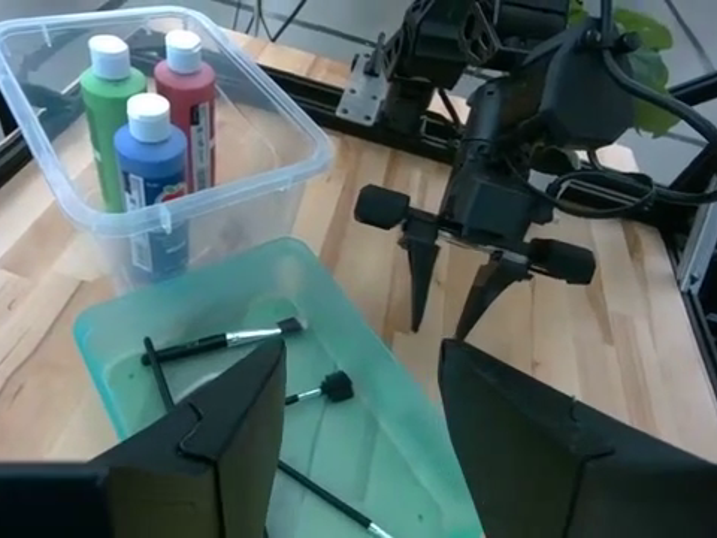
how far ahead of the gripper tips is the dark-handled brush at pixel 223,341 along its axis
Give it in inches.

10.3 in

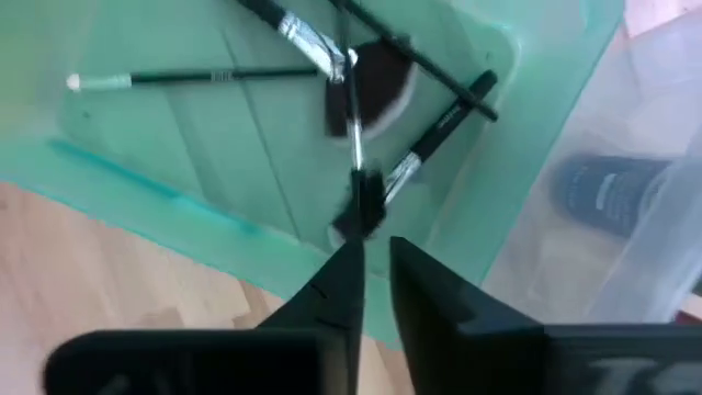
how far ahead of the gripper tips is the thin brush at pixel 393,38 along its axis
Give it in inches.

5.1 in

